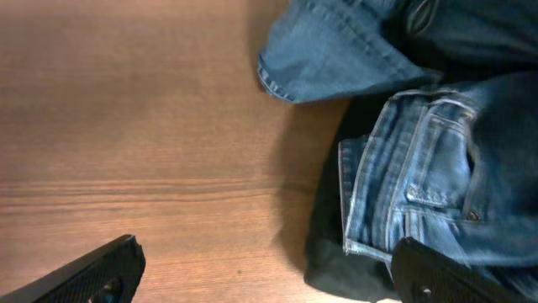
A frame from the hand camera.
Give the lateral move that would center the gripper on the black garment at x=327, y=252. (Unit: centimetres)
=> 6.1 cm to the right.
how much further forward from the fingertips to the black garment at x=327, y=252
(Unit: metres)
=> 0.137 m.
